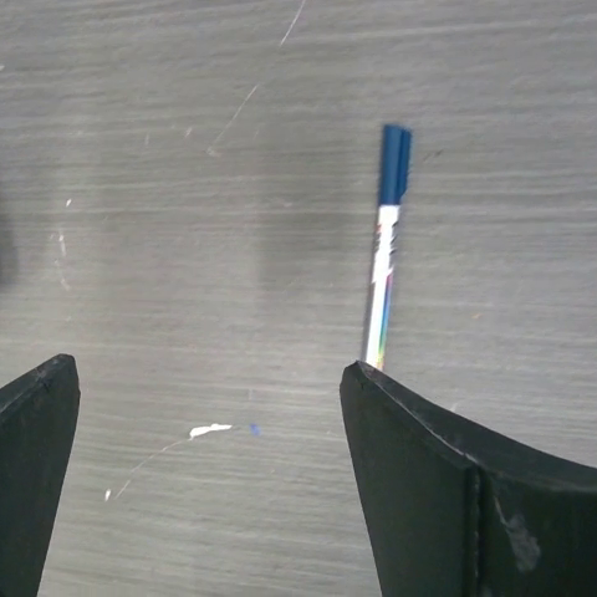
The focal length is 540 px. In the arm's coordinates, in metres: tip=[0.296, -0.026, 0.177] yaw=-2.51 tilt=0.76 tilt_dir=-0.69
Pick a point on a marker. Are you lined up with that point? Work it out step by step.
Marker: at (396, 136)
Going straight down, the gripper lands at: (280, 296)
Gap right in the picture ≈ 0.061 m
Gap up in the picture ≈ 0.087 m
Picture right, in the arm's axes = (cos(yaw), sin(yaw)) = (cos(-2.51), sin(-2.51)) = (-0.807, -0.590)
Picture up, in the arm's axes = (-sin(yaw), cos(yaw)) = (0.590, -0.807)
Move = gap right × picture right + gap up × picture up = 0.061 × (-0.807, -0.590) + 0.087 × (0.590, -0.807) = (0.002, -0.106) m
New position = tip + move = (0.296, -0.026) + (0.002, -0.106) = (0.298, -0.132) m
Distance to move = √(0.002² + (-0.106)²) = 0.106 m
Lined up (within 0.02 m)? 0.106 ≥ 0.02, so no
